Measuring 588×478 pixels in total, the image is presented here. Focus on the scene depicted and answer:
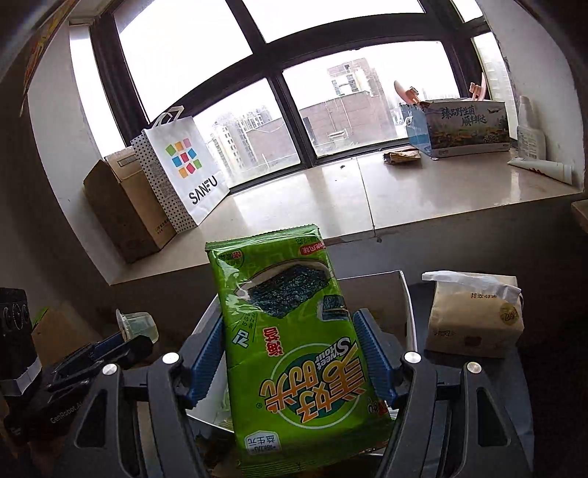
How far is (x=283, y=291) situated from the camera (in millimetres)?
118

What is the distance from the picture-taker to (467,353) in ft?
0.696

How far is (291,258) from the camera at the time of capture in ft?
0.419

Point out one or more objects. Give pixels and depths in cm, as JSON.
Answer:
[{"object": "tissue pack", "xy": [474, 316], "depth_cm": 19.2}, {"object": "green seaweed snack bag", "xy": [290, 338], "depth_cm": 10.3}, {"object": "cup", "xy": [136, 324], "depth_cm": 15.1}]

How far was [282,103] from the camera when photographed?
27.70 inches

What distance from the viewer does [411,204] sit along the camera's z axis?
346 mm

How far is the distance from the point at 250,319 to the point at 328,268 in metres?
0.050

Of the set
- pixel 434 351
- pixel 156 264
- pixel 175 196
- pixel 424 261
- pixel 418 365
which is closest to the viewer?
pixel 418 365

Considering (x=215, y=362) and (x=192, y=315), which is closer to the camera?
(x=215, y=362)

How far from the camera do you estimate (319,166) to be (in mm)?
783

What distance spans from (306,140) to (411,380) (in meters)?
0.861

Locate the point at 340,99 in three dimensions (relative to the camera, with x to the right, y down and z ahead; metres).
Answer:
(0.185, -0.569, 0.677)

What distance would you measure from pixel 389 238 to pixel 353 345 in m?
0.272

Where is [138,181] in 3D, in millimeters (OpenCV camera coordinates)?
(-521, -252, 621)

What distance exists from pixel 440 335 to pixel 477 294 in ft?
0.229

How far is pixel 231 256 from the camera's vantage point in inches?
5.08

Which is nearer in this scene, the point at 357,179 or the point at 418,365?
the point at 418,365

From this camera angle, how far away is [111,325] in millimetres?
901
